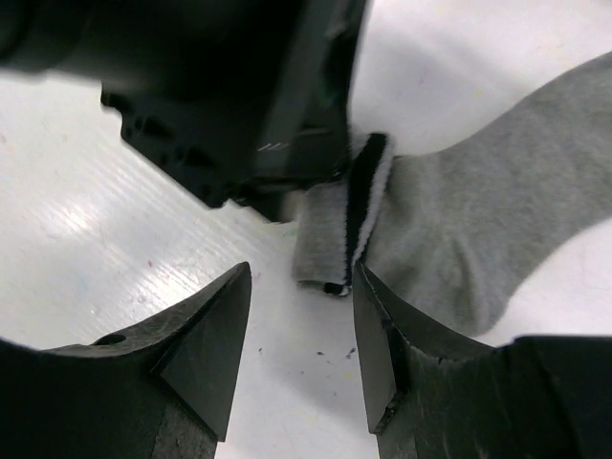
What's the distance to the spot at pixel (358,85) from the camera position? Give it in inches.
The range from the camera to the spot at pixel (358,85) is 8.2 in.
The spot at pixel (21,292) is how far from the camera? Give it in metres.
Looking through the camera, the spot at pixel (21,292) is about 0.196 m away.
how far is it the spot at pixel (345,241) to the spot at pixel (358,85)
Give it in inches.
A straight line from the spot at pixel (345,241) to the spot at pixel (358,85) would be 3.6 in long.
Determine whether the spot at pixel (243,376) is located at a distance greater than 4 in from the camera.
Yep
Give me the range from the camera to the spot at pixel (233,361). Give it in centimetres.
Measured from the camera, the spot at pixel (233,361) is 12.1 cm away.
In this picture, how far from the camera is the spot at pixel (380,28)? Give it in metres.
The distance from the camera to the spot at pixel (380,28) is 0.211 m.
